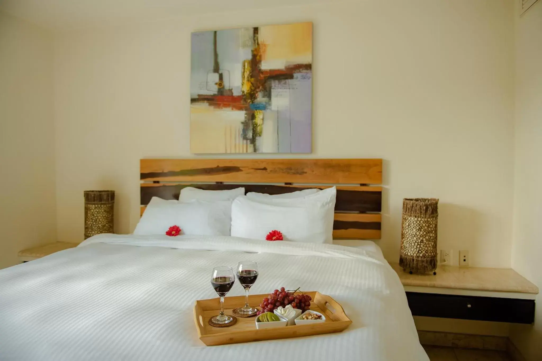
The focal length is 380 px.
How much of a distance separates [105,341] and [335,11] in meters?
2.67

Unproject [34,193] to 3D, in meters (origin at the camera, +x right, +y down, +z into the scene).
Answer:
(-2.05, 0.12, 3.33)

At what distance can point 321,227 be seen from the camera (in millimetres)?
2529

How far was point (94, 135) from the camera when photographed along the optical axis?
11.3 feet

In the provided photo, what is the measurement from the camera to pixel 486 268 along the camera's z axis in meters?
2.65

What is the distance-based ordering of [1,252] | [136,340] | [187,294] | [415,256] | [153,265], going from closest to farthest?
[136,340]
[187,294]
[153,265]
[415,256]
[1,252]

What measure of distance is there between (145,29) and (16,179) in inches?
65.1

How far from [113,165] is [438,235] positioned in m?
2.73

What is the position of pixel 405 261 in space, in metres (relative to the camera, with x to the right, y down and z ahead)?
(0.89, 0.54, 2.55)

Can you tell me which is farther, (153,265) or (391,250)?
(391,250)

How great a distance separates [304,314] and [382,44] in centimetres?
221

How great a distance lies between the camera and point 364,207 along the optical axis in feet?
9.34

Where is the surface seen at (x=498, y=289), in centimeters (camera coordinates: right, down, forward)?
(135, 64, 227)

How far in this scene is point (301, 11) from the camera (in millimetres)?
2961

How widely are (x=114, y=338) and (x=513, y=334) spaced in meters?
2.56

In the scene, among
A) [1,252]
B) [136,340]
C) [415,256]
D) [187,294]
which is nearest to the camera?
[136,340]

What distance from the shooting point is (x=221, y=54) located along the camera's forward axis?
10.2 feet

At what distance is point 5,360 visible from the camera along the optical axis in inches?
46.9

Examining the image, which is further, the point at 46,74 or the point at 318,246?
the point at 46,74

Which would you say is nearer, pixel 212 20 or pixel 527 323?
pixel 527 323

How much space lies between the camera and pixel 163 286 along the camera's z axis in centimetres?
167

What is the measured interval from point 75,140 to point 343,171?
2.43m

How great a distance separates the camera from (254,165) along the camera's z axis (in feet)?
9.94
